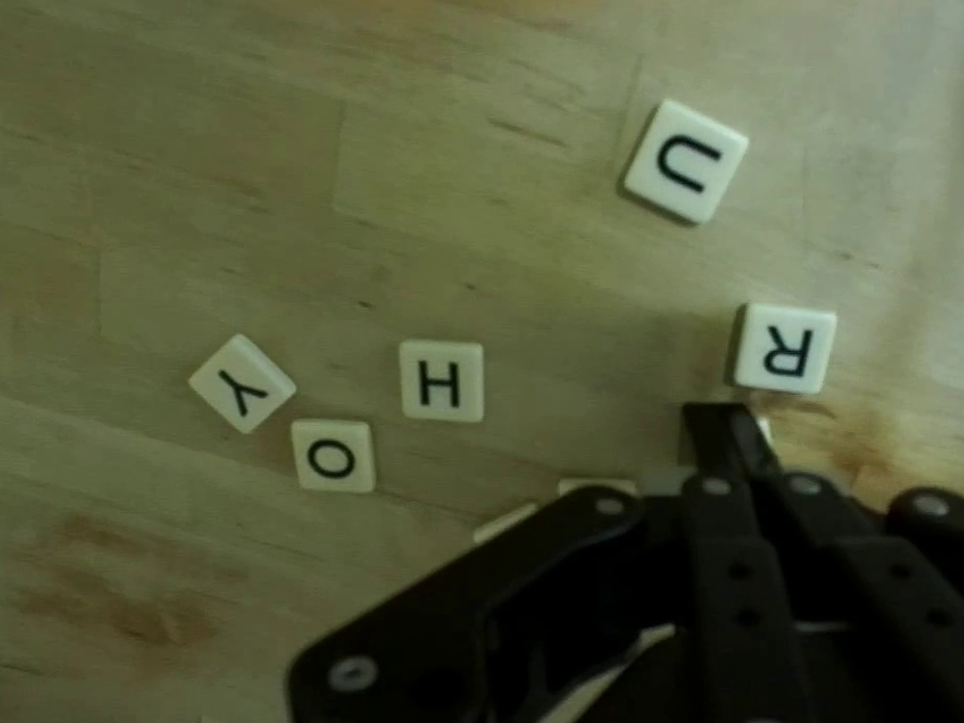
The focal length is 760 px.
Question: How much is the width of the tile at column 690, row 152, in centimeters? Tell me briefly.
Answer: The width across the tile at column 690, row 152 works out to 1.9 cm.

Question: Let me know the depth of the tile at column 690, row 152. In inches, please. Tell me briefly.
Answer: The estimated depth of the tile at column 690, row 152 from the camera is 5.8 in.

